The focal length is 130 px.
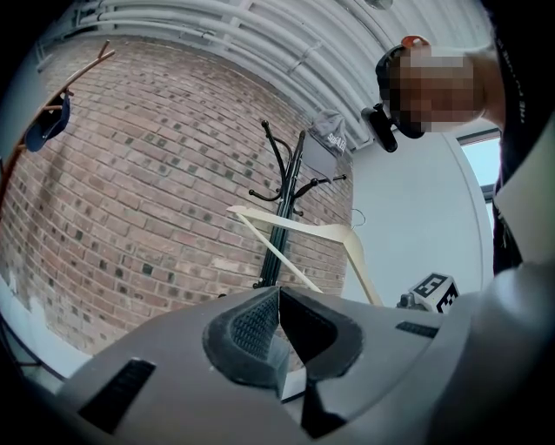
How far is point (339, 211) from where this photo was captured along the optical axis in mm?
1098

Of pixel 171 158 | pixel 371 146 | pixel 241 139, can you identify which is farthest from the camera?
pixel 371 146

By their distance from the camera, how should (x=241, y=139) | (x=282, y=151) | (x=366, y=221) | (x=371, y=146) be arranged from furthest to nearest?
1. (x=371, y=146)
2. (x=366, y=221)
3. (x=282, y=151)
4. (x=241, y=139)

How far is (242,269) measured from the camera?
0.60 m

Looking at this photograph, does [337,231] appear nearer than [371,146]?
Yes

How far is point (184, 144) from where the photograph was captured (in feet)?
1.65

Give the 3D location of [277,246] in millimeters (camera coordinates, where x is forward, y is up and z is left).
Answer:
(383, -72, -1)

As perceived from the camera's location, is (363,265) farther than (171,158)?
No

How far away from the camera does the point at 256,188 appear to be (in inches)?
27.08

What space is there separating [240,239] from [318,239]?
1.824 ft

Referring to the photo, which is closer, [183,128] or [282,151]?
[183,128]

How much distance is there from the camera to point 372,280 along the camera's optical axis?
0.87 m

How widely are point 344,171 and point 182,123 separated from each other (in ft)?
4.62

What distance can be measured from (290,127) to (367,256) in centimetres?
123.1

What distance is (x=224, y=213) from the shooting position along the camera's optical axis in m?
0.58

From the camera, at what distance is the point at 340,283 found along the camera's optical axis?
1.01 meters

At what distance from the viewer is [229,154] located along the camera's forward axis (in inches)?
24.48

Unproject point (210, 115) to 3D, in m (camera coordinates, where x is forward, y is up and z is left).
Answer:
(0.572, 0.605, 0.381)

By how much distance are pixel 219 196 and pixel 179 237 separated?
253 mm

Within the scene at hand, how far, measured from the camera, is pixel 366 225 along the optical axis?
107.1 centimetres

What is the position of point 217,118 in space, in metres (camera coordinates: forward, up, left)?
(0.597, 0.591, 0.340)

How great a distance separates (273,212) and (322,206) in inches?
17.29

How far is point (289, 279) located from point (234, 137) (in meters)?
0.88
